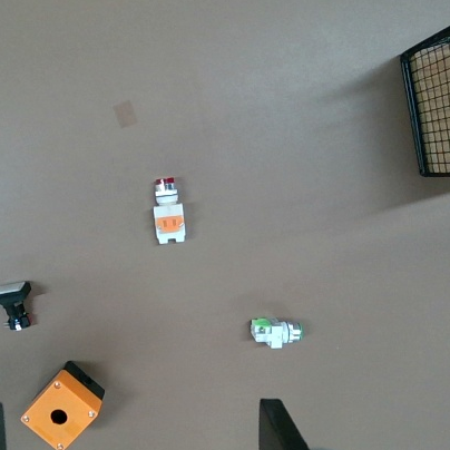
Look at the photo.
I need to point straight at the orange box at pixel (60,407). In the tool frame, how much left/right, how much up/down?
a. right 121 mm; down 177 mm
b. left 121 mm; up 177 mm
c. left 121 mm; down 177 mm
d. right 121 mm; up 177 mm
c
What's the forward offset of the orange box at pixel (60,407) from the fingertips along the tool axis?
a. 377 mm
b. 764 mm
a
